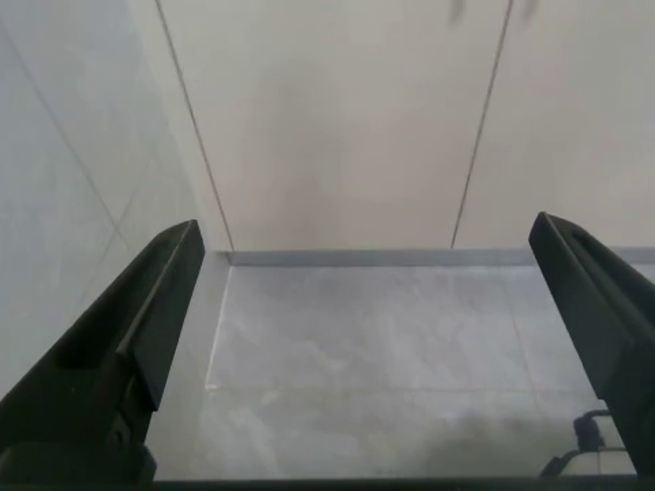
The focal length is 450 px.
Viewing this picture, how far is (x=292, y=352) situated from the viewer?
76.8cm

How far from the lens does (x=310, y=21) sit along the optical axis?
50.0 centimetres

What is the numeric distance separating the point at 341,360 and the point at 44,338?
48.8cm

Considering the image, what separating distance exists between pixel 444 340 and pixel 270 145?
0.449 m

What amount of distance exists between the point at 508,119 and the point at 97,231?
51.8 cm

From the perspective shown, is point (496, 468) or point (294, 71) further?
point (496, 468)

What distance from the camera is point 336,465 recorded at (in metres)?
0.653

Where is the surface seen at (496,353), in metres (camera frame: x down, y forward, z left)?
(0.188, 0.767, -0.293)

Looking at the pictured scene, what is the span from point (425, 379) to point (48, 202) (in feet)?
1.958

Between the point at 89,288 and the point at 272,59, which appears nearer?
the point at 89,288

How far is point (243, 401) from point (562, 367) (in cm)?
53.7

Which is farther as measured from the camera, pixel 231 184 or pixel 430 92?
pixel 231 184

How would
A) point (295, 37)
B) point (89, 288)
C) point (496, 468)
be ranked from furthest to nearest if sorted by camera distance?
point (496, 468) > point (295, 37) > point (89, 288)

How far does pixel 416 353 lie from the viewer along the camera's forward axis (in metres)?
0.768

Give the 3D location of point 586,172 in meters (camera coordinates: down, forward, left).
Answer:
(-0.111, 0.670, -0.393)

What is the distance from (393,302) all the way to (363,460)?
288 millimetres

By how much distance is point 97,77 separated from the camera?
1.403 feet

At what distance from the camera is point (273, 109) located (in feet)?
1.905

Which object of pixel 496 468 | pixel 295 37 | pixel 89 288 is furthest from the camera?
pixel 496 468

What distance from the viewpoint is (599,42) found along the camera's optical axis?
1.714 feet

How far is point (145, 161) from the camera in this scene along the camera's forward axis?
522 millimetres

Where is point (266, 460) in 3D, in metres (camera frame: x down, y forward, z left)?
(0.318, 0.658, 0.090)

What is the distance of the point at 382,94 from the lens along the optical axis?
56.9cm
